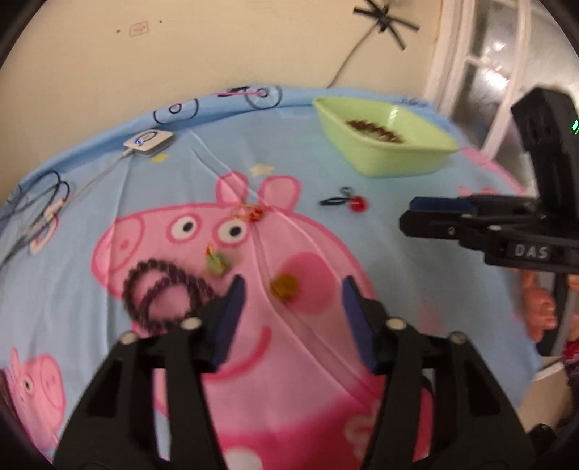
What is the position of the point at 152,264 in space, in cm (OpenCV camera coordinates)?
(-10.8, 2.7, 14.8)

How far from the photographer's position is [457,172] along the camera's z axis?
28.0cm

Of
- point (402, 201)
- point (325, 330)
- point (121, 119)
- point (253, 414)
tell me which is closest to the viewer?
point (253, 414)

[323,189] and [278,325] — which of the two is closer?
[278,325]

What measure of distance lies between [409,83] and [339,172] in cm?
50.9

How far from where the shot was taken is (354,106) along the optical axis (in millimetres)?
314

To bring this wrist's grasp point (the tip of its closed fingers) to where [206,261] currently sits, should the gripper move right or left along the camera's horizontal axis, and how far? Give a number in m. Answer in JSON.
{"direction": "left", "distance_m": 0.063}

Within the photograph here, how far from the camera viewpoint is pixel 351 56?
0.374 m

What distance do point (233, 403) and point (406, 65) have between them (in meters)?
0.726

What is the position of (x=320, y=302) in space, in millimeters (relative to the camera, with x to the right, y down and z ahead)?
(19, 48, 142)

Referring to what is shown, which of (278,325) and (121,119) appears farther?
(121,119)

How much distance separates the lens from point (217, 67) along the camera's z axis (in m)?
0.302

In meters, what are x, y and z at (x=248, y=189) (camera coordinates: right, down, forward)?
(-0.043, -0.040, 0.214)

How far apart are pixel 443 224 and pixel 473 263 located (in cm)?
10.8

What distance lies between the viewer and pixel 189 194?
8.11 inches

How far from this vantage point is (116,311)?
120 millimetres

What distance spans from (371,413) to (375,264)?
11.0cm

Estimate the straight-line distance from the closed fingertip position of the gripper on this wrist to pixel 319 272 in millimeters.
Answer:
34

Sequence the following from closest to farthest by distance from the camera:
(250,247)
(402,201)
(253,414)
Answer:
(253,414) → (250,247) → (402,201)

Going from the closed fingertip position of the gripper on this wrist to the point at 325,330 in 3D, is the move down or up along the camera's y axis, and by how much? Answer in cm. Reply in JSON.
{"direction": "down", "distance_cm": 2.8}

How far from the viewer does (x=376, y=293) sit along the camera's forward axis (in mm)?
147

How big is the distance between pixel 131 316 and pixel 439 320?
0.224 meters

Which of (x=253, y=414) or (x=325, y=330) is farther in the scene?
(x=325, y=330)

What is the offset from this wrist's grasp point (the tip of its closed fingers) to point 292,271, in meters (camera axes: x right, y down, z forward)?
(0.000, -0.005, 0.026)

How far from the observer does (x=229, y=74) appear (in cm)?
32.1

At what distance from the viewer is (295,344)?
0.400 feet

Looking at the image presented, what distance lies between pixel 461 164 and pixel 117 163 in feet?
1.876
